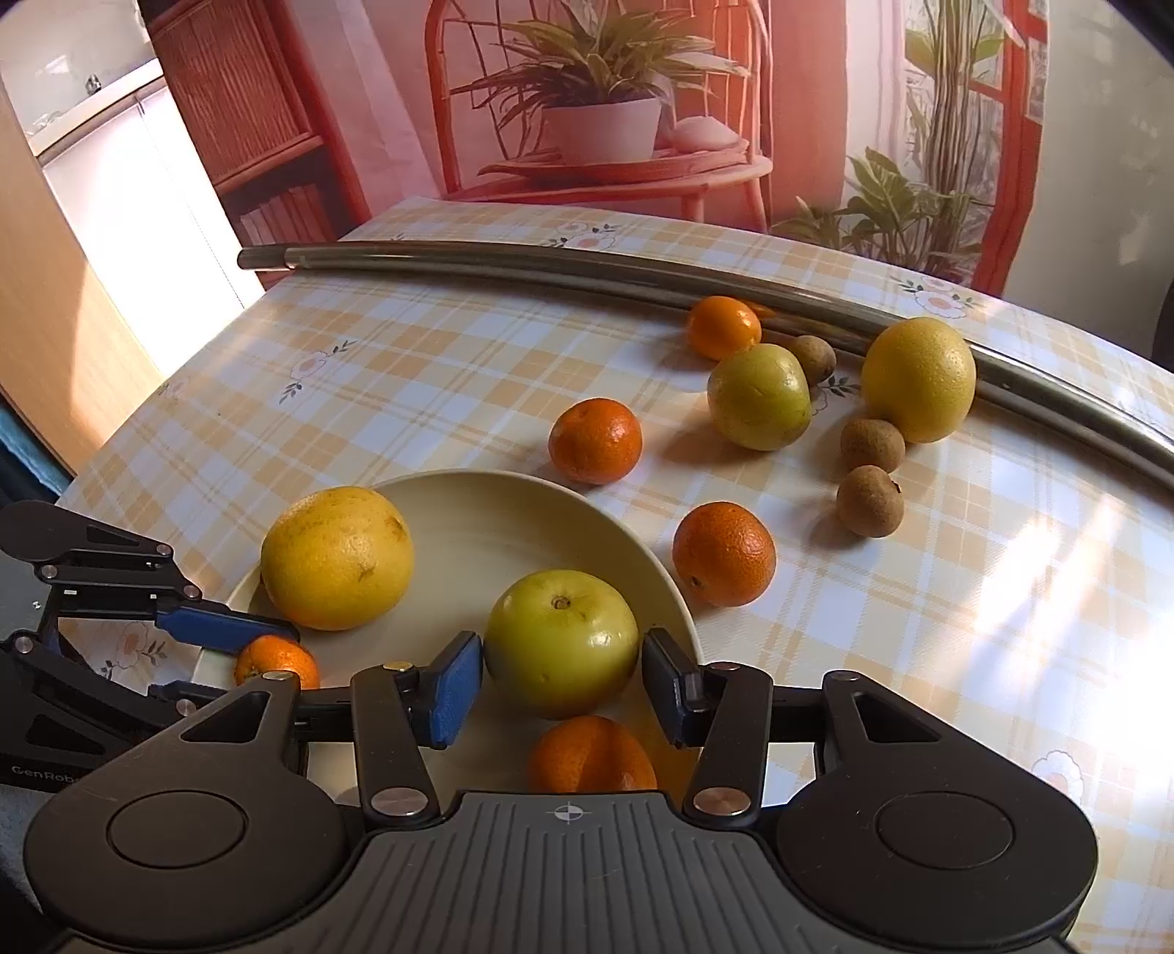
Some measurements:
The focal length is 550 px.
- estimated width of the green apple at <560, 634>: 4 centimeters
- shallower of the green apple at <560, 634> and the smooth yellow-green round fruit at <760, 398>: the green apple
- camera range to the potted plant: 47 centimeters
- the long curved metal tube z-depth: 39 centimeters
